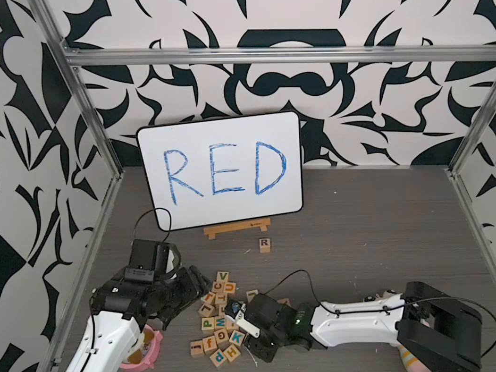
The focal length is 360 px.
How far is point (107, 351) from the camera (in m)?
0.48
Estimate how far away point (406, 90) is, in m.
1.05
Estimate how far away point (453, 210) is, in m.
1.15
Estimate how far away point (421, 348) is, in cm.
46.2
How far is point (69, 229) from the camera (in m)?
1.00
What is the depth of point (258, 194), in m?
1.00
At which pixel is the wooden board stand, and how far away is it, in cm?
(211, 231), 101.5 cm
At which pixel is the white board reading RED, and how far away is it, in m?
(212, 172), 0.953 m
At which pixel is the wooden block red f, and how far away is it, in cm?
(209, 343), 83.6 cm
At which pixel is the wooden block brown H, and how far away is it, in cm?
(231, 353), 81.9 cm
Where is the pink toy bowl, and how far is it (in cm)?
(142, 354), 80.0 cm
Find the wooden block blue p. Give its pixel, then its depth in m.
(217, 358), 0.816 m
